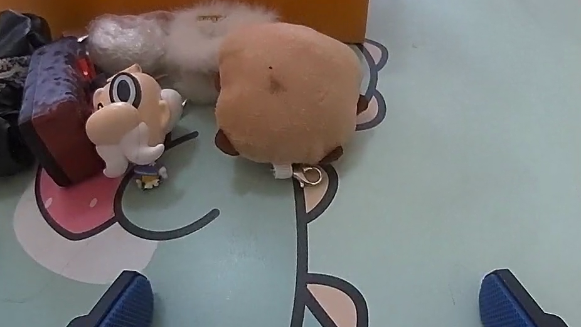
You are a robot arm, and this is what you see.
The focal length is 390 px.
How wide does the hand have to open to take the tan plush seen at (286, 93)? Reply in plain English. -> Something like 0.05 meters.
What's the depth to the dark case seen at (56, 112)? Reply in plain English. -> Somewhere near 0.12 meters.
